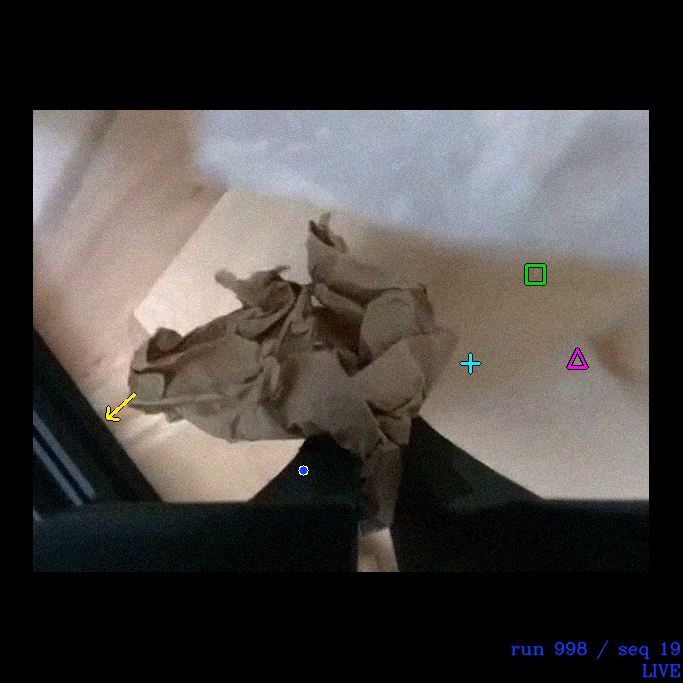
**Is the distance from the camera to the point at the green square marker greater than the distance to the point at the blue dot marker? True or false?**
true

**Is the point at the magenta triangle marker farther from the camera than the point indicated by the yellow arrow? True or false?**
false

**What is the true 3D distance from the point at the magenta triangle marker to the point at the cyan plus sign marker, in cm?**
2.5 cm

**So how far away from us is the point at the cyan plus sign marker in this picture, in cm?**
10.9 cm

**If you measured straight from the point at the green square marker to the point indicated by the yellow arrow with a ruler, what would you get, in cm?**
17.6 cm

